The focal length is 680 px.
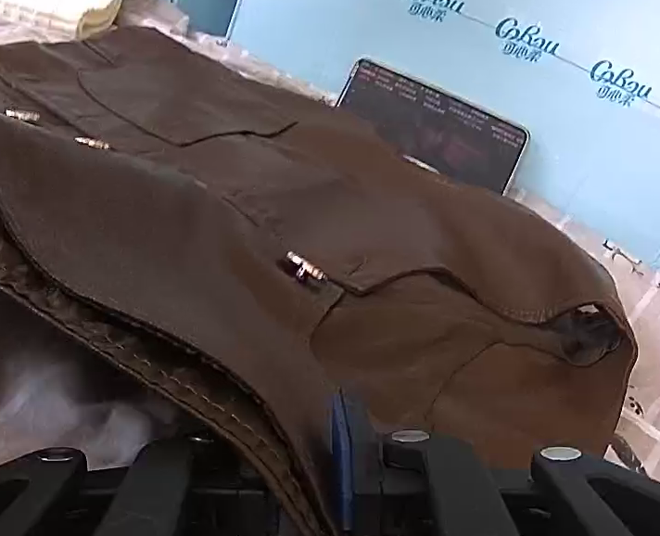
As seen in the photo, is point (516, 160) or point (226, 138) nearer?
point (226, 138)

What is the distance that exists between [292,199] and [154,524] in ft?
0.914

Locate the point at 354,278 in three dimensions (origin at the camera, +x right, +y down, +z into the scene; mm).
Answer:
(10, 4, 279)

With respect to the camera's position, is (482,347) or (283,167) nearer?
(482,347)

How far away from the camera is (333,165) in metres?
0.406

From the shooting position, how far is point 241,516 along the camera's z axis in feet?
0.312

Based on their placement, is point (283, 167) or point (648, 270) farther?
point (648, 270)

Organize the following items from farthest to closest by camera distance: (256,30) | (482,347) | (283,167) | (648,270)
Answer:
(256,30)
(648,270)
(283,167)
(482,347)

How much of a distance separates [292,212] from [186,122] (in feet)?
0.358

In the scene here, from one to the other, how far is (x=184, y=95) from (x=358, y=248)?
0.197 metres

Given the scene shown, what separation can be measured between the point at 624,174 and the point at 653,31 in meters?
0.124

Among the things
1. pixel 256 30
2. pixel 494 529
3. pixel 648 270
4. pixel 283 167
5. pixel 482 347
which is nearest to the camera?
pixel 494 529

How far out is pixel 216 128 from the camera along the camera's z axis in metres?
0.404

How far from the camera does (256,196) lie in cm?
33.9

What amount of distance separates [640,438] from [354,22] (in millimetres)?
434

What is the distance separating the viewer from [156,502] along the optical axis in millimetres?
79

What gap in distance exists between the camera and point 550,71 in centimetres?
54.4

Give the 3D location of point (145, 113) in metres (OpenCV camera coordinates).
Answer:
(-0.108, -0.091, 0.391)

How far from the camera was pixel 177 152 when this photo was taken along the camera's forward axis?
0.361 m

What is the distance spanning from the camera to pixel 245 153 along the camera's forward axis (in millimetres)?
388

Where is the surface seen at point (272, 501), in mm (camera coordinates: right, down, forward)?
(-8, 34, 98)

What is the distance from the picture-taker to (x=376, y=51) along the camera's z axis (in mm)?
585

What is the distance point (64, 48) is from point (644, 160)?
1.550ft
